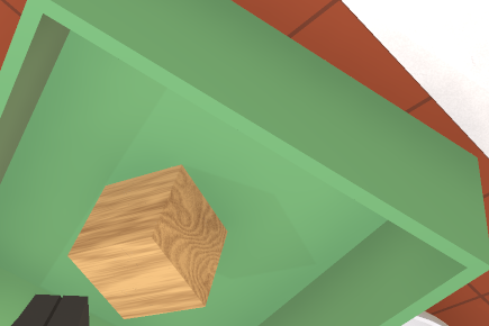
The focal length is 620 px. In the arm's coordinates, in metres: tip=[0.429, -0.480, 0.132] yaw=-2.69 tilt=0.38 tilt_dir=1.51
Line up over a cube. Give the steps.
Cube: at (151, 244)
Going straight down, the gripper lands at: (203, 39)
Error right in the image ~ -0.011 m
Error up in the image ~ -0.077 m
Image right, in the arm's axes = (cos(yaw), sin(yaw)) = (cos(-2.69), sin(-2.69)) = (-0.900, -0.436)
Image up, in the arm's axes = (-sin(yaw), cos(yaw)) = (0.436, -0.900)
Move = error right * image right + error up * image up = -0.011 * (-0.900, -0.436) + (-0.077) * (0.436, -0.900) = (-0.024, 0.074) m
Target = tip + move = (0.429, -0.480) + (-0.024, 0.074) = (0.405, -0.406) m
Distance to move = sqrt((-0.024)**2 + 0.074**2) = 0.078 m
Lined up before the move (within 0.02 m)? 0.078 >= 0.02, so no
